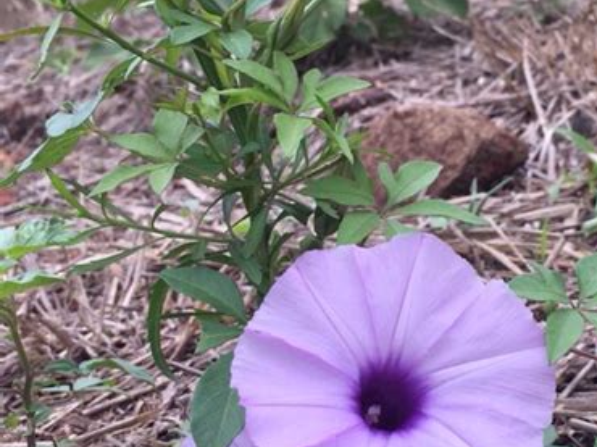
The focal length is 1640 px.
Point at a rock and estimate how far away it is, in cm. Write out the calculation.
Pixel: (446, 146)
Edges: (367, 131), (525, 160)
Size in pixels = sqrt((525 - 367)^2 + (160 - 131)^2) = 161 px
Physical size: about 7.3 cm
Depth = focal length * physical size / size in pixels = 1640 * 7.3 / 161 = 74.4 cm
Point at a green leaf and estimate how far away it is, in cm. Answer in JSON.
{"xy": [215, 413], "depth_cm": 46.1}
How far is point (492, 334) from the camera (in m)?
0.460
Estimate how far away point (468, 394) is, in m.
0.456
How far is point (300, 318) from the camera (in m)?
0.459
